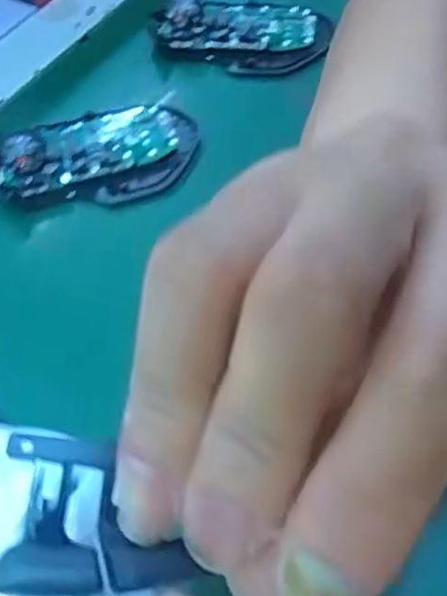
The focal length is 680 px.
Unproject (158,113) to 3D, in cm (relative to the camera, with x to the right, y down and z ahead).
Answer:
(-3.8, -10.8, 38.5)

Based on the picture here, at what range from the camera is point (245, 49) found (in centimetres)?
41.7

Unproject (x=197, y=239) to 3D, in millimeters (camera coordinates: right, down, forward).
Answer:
(-4, -10, 108)

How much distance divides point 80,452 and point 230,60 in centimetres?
34.3

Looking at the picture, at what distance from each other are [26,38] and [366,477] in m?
0.435

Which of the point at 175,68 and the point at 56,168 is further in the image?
the point at 175,68

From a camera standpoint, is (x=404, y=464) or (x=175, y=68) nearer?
(x=404, y=464)

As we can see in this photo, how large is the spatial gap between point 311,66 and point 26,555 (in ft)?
1.186

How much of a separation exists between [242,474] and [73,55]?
15.57 inches

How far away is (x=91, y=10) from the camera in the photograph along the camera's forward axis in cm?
46.1

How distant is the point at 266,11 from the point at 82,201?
19.2cm

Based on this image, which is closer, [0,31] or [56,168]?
[56,168]

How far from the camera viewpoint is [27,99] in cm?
42.0

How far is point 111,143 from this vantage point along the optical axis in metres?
0.373

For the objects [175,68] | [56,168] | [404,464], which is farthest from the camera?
[175,68]

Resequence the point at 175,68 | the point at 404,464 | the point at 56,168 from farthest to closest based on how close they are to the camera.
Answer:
the point at 175,68, the point at 56,168, the point at 404,464

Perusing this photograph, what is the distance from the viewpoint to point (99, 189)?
1.184ft

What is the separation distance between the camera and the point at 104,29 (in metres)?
0.446

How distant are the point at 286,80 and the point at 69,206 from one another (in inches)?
6.16

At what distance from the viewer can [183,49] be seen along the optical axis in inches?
16.70

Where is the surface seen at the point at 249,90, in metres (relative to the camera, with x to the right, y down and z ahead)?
(0.016, -0.128, 0.412)

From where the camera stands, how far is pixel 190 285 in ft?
0.353

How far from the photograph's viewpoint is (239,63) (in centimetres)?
41.6
